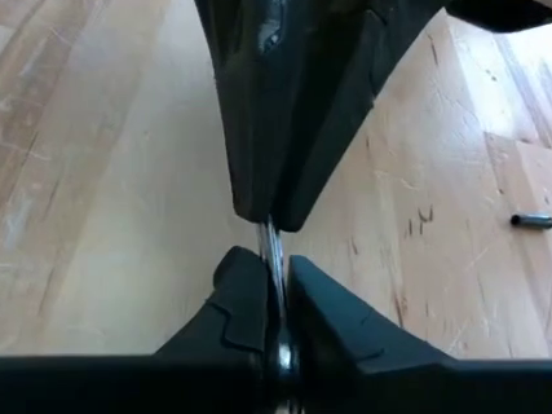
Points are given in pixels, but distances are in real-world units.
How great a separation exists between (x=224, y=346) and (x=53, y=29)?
0.613ft

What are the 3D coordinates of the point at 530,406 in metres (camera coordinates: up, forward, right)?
(-0.017, 0.038, 0.022)

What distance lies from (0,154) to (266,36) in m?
0.123

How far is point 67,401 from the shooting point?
3.3cm

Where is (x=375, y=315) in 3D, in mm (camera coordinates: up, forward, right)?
(-18, 73, 17)

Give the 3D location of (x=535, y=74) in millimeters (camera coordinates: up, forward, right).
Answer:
(93, 310, 182)

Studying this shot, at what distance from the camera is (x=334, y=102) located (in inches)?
3.42

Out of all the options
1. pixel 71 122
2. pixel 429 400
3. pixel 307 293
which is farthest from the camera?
pixel 71 122

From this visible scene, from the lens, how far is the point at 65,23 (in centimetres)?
18.7

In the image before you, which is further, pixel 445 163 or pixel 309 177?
pixel 445 163

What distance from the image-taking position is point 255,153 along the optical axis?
87 millimetres

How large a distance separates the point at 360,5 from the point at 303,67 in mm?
16

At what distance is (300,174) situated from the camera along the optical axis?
90 millimetres

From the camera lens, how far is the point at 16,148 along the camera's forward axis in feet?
0.497

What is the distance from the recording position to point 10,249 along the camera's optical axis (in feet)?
0.441

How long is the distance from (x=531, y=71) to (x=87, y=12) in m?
0.295

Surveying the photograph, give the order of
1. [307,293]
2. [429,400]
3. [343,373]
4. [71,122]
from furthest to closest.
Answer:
1. [71,122]
2. [307,293]
3. [343,373]
4. [429,400]

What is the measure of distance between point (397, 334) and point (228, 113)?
0.054m

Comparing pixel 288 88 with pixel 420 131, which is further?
pixel 420 131

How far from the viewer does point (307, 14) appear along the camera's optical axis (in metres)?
0.083

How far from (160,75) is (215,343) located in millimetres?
161

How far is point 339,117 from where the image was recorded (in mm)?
89

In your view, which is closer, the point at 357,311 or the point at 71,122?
the point at 357,311
